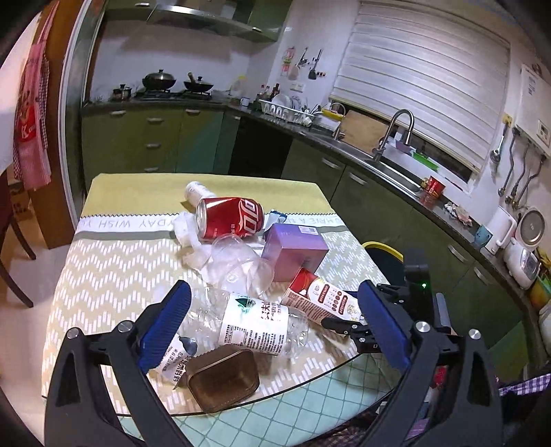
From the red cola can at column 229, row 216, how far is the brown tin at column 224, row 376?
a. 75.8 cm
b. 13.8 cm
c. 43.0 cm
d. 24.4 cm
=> d
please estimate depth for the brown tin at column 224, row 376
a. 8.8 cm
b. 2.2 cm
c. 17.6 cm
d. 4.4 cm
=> c
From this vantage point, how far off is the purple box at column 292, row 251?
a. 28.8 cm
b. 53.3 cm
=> a
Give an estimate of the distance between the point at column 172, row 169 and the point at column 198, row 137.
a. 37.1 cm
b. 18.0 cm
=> a
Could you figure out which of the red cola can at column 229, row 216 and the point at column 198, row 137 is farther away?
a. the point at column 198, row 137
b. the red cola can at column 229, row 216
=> a
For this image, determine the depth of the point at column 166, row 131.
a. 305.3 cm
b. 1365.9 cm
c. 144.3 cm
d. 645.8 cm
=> c
